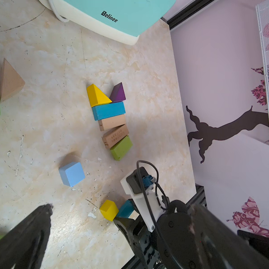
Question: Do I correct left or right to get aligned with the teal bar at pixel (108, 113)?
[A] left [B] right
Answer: A

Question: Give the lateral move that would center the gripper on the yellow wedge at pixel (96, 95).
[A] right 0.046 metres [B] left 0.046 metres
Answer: B

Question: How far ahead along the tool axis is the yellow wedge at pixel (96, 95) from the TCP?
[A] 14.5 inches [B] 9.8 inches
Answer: B

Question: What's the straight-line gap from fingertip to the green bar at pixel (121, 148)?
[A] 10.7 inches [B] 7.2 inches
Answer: A

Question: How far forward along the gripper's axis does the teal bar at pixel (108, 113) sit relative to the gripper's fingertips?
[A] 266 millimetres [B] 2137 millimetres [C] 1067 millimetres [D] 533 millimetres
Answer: A

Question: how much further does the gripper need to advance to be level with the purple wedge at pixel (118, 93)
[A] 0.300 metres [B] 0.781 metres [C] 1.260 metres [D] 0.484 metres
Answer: A

